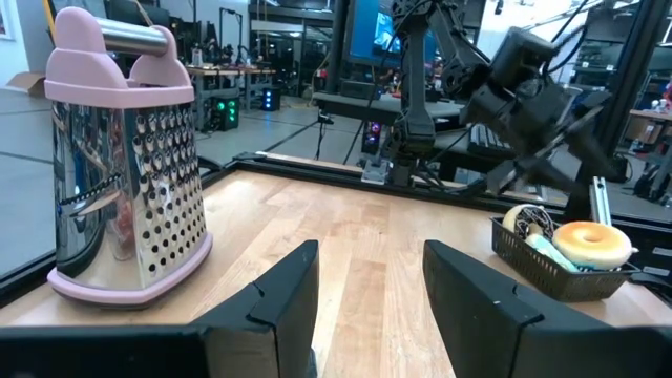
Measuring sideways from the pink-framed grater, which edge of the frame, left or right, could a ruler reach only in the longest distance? right
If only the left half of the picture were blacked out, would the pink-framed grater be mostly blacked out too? yes
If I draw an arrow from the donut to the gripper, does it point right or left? left
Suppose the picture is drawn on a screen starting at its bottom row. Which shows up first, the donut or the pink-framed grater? the donut
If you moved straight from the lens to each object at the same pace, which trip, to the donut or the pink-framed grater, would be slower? the donut
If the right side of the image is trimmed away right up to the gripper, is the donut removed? yes
